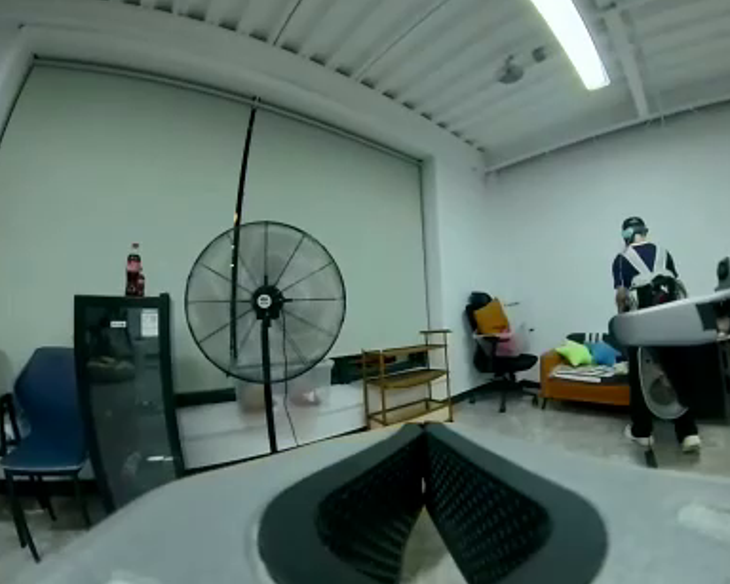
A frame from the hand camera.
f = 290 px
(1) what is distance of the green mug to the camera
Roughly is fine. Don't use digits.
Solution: no green mug in this image
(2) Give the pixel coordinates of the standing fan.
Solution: (265, 305)
